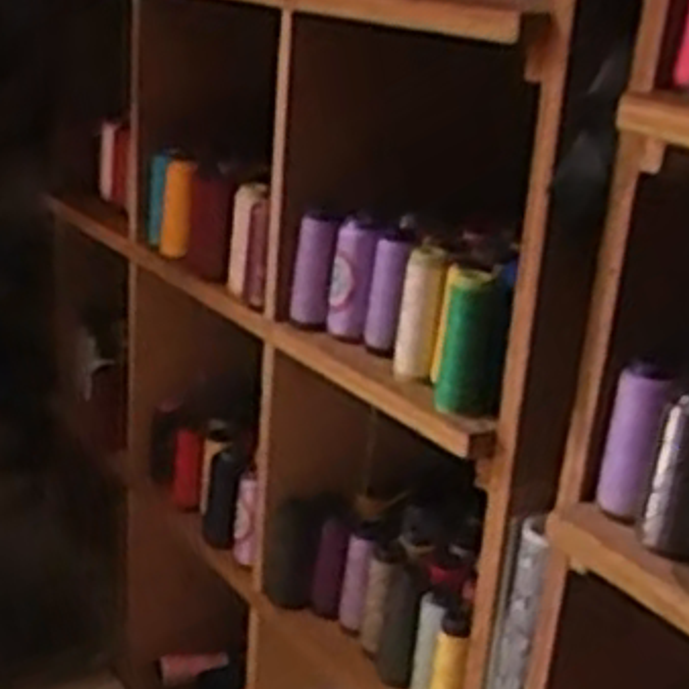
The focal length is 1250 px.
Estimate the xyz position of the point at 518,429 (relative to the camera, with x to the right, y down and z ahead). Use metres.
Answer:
(0.134, 0.066, 0.971)

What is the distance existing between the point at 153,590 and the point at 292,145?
29.95 inches

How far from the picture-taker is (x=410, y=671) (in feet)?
3.79

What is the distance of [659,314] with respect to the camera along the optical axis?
0.83 meters

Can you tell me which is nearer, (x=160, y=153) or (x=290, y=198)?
(x=290, y=198)

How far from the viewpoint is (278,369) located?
1236mm

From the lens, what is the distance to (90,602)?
173.1cm

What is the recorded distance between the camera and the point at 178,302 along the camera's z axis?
1.43 meters

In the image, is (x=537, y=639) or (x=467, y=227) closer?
(x=537, y=639)

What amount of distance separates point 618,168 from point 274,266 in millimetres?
466

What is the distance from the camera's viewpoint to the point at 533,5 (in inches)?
35.18

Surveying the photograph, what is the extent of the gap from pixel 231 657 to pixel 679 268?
3.257 ft

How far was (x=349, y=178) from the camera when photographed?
1.14 meters

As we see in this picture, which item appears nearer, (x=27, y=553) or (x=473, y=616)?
(x=473, y=616)

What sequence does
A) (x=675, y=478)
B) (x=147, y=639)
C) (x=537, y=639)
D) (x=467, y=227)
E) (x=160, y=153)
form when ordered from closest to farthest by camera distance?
(x=675, y=478)
(x=537, y=639)
(x=467, y=227)
(x=160, y=153)
(x=147, y=639)

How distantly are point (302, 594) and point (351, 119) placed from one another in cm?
48.7

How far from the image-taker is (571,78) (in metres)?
0.87

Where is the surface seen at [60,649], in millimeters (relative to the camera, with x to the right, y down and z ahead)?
(-405, 434, 1727)

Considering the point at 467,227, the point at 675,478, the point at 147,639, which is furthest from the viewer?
the point at 147,639

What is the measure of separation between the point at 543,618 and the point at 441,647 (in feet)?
0.52

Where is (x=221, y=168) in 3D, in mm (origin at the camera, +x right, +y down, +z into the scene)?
(-133, -188, 1354)

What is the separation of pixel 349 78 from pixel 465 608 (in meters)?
0.48

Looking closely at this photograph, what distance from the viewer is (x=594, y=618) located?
35.46 inches
